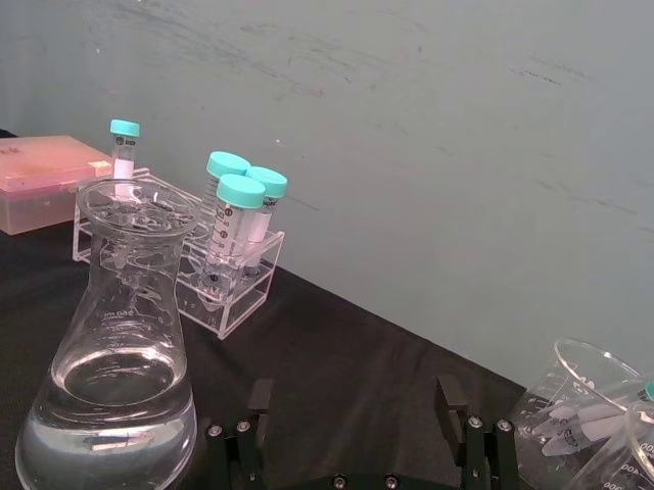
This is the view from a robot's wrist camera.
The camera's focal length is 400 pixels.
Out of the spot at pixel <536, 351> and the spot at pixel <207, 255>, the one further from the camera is the spot at pixel <536, 351>.
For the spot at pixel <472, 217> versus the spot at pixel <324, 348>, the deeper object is the spot at pixel <472, 217>.
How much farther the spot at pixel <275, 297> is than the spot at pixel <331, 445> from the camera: 118 millimeters.
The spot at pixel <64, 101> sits 843 millimeters from the camera.
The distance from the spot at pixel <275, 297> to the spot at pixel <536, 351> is 515 millimeters.
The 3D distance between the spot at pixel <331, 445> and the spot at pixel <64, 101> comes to 910 millimeters.
